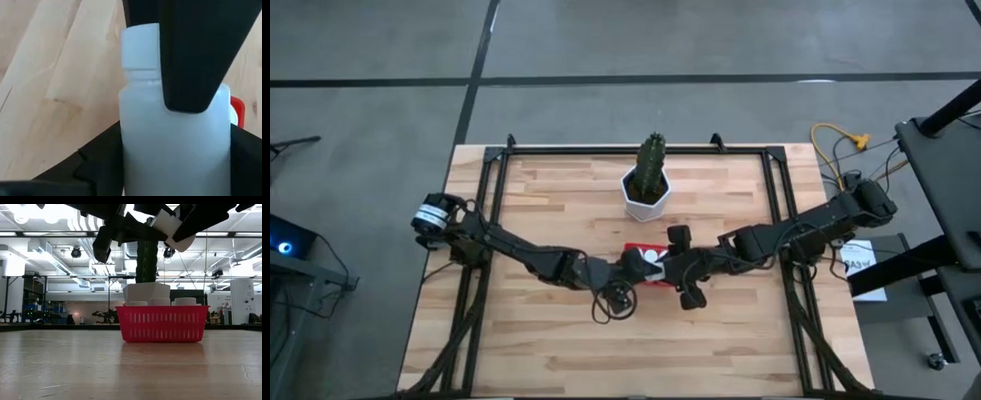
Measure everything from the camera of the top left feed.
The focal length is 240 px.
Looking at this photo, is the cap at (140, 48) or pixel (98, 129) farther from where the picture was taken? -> Pixel (98, 129).
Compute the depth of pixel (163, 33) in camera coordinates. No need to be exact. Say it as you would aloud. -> Six centimetres.
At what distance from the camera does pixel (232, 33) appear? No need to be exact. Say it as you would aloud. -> Six centimetres.
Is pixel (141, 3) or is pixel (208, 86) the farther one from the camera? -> Pixel (141, 3).
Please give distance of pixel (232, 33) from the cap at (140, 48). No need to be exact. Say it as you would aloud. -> Three centimetres.
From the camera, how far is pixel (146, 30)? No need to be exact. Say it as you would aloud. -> Seven centimetres.
